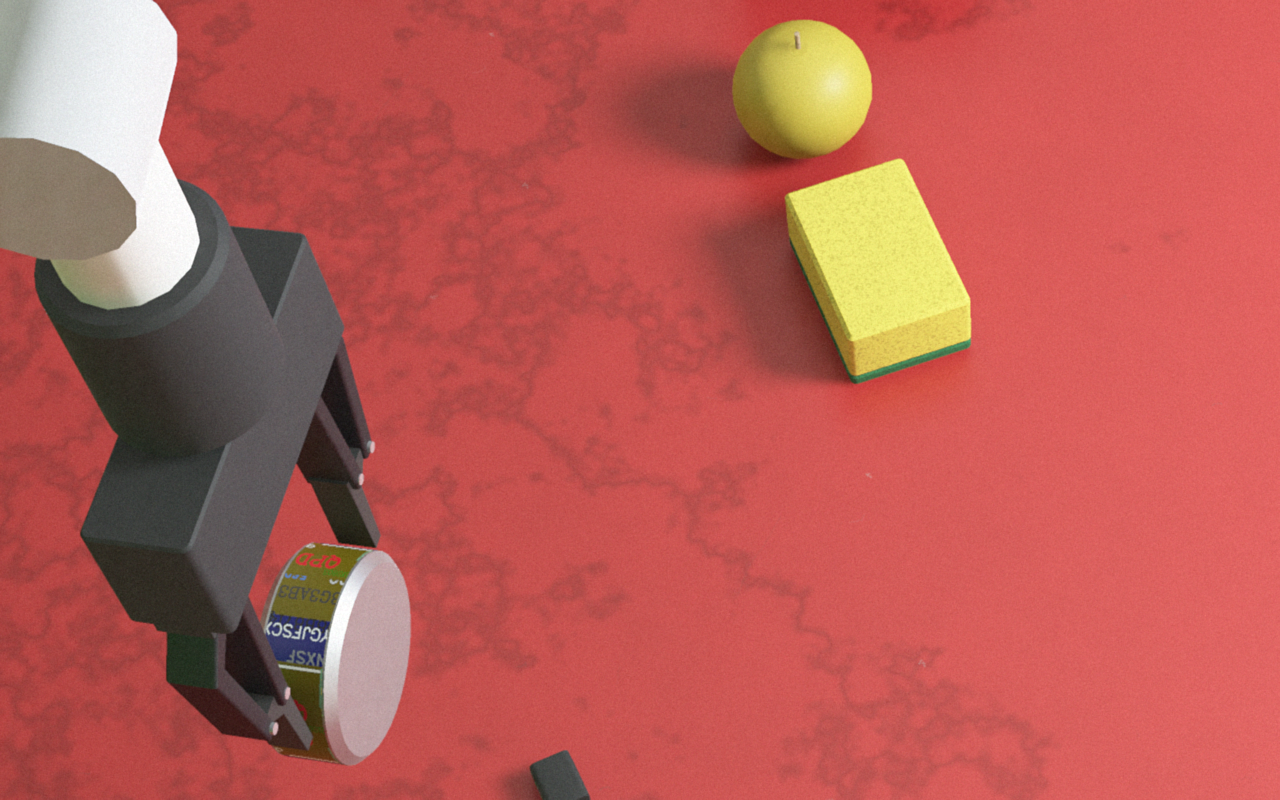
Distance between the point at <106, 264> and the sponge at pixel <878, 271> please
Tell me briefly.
Roughly 0.5 meters.

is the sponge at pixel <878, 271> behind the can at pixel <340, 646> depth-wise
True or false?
True.

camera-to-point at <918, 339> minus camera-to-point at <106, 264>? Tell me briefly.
0.5 meters behind.

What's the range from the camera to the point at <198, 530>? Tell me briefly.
1.1 meters or so.

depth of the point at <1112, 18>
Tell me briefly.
Looks like 1.6 meters.

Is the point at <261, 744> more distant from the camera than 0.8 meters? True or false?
True.

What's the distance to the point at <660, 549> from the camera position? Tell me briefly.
1.4 meters from the camera.

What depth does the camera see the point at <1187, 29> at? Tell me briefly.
Maybe 1.6 meters.

